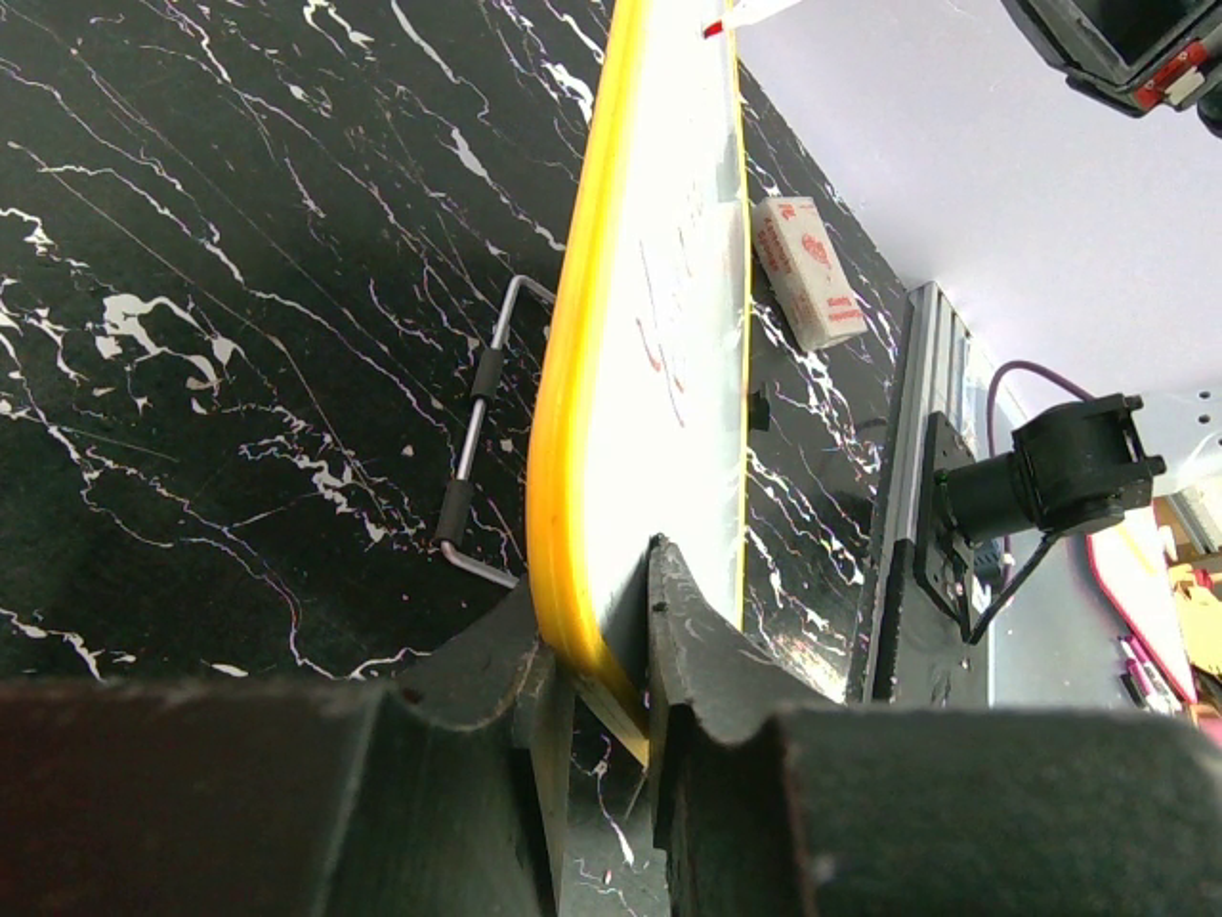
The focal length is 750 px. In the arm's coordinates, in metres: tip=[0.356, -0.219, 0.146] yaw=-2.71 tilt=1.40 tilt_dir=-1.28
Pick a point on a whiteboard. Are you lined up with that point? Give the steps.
Whiteboard: pixel (638, 438)
Where the gripper would land if lowered straight down: (335, 670)
Gap right in the image ≈ -0.016 m, after correcting for the viewing angle (in raw pixels, the point is right of the landing spot)
Gap up in the image ≈ 0.012 m
Image right, in the arm's axes = (cos(yaw), sin(yaw)) = (cos(-2.71), sin(-2.71)) = (-0.908, -0.418)
Image up, in the arm's axes = (-sin(yaw), cos(yaw)) = (0.418, -0.908)
Move = gap right · image right + gap up · image up = -0.016 · (-0.908, -0.418) + 0.012 · (0.418, -0.908) = (0.020, -0.004) m
Target = tip + move = (0.356, -0.219) + (0.020, -0.004) = (0.376, -0.223) m
Distance to move = √(0.020² + (-0.004)²) = 0.02040 m
Lined up (within 0.02 m)? 0.02040 ≥ 0.02, so no
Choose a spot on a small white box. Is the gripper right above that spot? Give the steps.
Small white box: pixel (795, 249)
Where the gripper would land if lowered straight down: (335, 670)
Gap right in the image ≈ 0.267 m
Gap up in the image ≈ 0.339 m
Image right, in the arm's axes = (cos(yaw), sin(yaw)) = (cos(-2.71), sin(-2.71)) = (-0.908, -0.418)
Image up, in the arm's axes = (-sin(yaw), cos(yaw)) = (0.418, -0.908)
Move = gap right · image right + gap up · image up = 0.267 · (-0.908, -0.418) + 0.339 · (0.418, -0.908) = (-0.101, -0.419) m
Target = tip + move = (0.356, -0.219) + (-0.101, -0.419) = (0.255, -0.638) m
Distance to move = √((-0.101)² + (-0.419)²) = 0.431 m
Lined up (within 0.02 m)? 0.431 ≥ 0.02, so no
